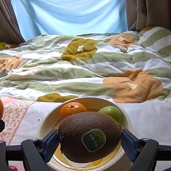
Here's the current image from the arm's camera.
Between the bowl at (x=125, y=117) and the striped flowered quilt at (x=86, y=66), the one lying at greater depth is the striped flowered quilt.
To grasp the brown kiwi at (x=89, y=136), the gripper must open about 5.2 centimetres.
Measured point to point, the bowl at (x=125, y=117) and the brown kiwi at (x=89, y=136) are 21.4 centimetres apart.
